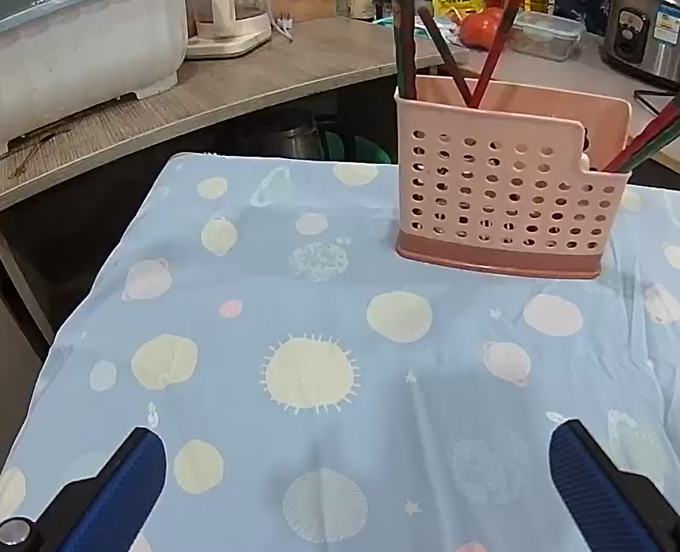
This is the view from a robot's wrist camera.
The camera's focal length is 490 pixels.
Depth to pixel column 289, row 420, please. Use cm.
30.2
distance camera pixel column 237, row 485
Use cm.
26.6
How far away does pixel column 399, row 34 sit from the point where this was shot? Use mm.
296
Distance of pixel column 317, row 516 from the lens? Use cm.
25.1
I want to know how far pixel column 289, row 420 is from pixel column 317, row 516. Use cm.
7.0
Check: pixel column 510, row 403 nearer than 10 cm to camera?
no
